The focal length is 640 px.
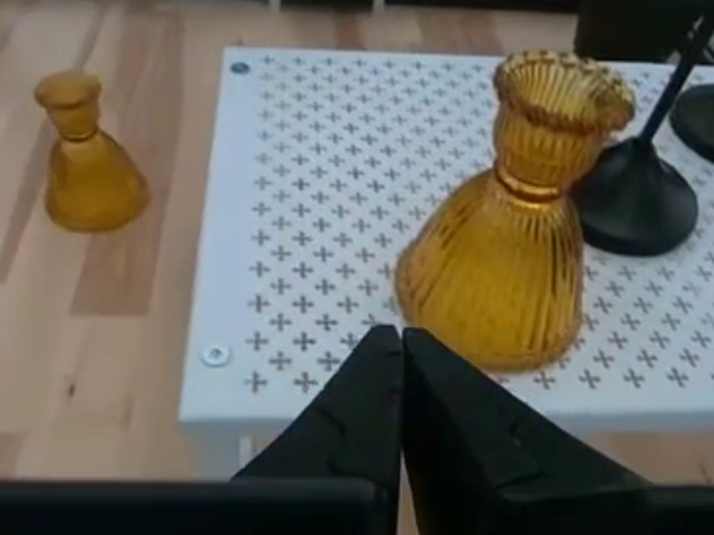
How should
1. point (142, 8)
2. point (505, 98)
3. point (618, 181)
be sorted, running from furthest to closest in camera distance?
1. point (142, 8)
2. point (618, 181)
3. point (505, 98)

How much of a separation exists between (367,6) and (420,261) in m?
0.520

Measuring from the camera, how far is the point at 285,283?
233 mm

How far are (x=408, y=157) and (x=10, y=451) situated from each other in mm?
246

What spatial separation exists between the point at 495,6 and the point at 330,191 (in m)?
0.516

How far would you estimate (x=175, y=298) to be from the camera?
0.393 meters

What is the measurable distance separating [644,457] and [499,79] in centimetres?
26.6

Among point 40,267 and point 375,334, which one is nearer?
point 375,334

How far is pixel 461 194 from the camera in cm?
20.9

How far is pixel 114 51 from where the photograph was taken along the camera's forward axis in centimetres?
56.7

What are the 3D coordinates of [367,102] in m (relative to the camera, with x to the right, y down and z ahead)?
(0.005, -0.081, 0.312)

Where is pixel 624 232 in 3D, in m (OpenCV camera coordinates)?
(0.107, -0.014, 0.257)

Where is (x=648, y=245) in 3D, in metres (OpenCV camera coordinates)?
(0.117, -0.009, 0.258)

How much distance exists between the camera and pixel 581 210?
0.260 metres

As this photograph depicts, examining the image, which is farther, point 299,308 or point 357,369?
point 299,308

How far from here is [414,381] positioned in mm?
86

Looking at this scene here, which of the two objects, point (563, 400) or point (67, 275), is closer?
point (563, 400)

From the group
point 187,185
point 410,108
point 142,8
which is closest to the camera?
point 410,108

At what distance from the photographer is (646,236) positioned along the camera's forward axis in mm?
257

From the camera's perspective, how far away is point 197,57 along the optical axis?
22.51 inches

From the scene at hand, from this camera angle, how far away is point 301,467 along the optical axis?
0.061 m

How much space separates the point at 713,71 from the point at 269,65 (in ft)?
0.828

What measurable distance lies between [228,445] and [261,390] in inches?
0.92
